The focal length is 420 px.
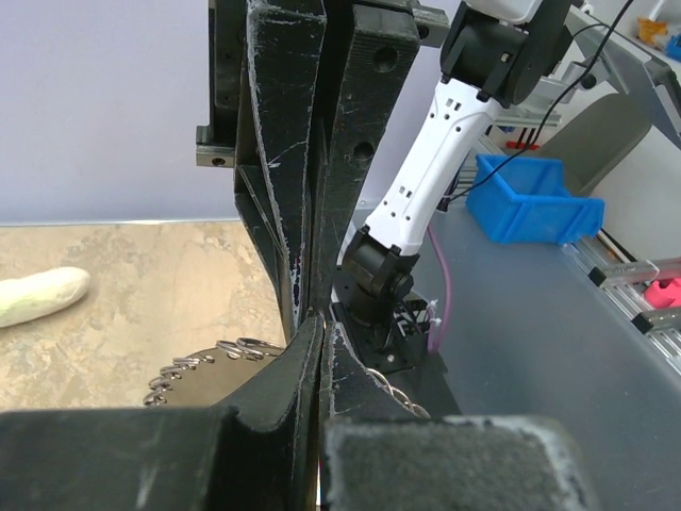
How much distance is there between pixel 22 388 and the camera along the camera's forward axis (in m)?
0.442

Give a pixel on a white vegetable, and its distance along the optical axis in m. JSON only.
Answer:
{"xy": [37, 296], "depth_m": 0.484}

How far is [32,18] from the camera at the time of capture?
19.78 inches

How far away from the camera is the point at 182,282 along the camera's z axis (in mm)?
595

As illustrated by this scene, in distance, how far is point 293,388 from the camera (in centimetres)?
8.5

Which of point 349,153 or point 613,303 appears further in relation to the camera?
point 613,303

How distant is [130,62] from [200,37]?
101 mm

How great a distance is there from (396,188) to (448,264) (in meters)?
0.293

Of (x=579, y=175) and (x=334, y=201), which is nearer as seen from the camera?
(x=334, y=201)

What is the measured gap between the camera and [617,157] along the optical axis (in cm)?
173.9

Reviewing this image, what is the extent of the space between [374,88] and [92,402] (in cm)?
47.3

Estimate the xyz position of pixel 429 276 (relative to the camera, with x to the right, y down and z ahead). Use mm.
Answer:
(139, 30, 706)

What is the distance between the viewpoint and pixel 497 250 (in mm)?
792

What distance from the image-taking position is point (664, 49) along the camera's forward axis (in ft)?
7.232

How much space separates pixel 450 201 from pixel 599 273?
0.313 metres

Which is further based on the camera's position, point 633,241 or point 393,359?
point 633,241

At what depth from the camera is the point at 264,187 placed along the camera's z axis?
17.3 cm

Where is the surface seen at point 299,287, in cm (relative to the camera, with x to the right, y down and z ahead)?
(-1.8, 1.1, 15.6)
